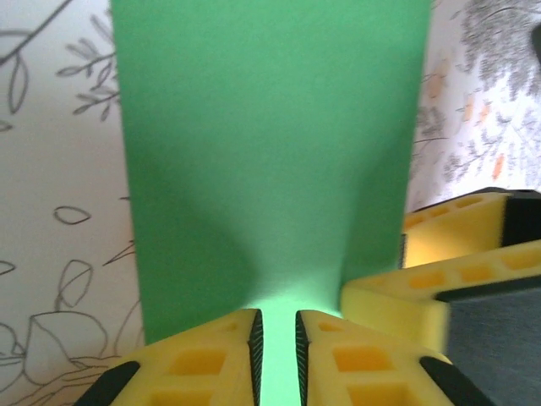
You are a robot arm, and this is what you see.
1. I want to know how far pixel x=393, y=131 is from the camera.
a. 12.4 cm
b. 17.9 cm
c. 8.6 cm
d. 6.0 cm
a. 12.4 cm
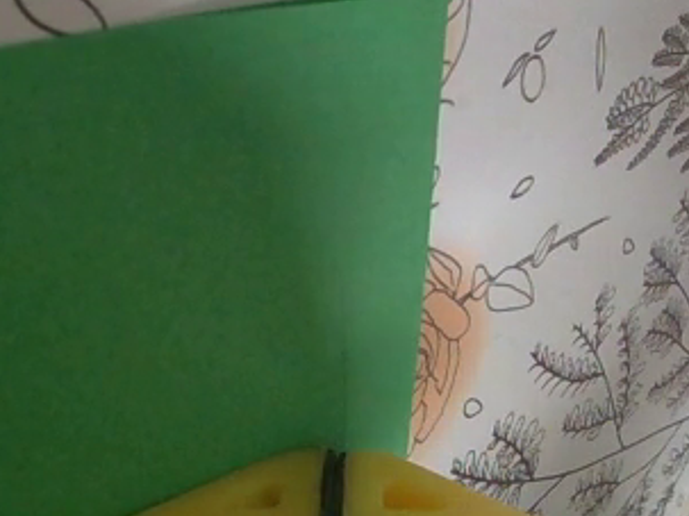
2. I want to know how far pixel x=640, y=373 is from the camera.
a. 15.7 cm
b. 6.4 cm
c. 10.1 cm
a. 15.7 cm
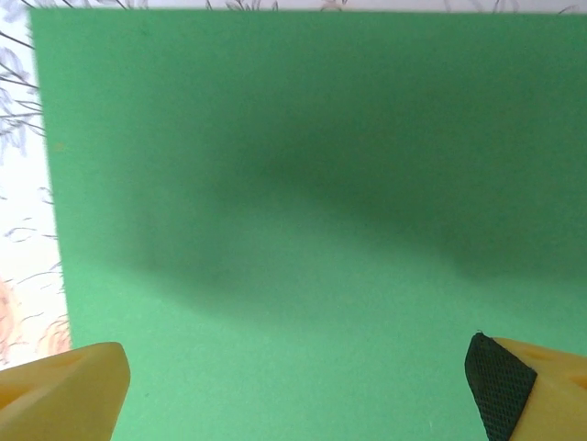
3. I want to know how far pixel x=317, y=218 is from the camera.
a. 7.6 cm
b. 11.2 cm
b. 11.2 cm
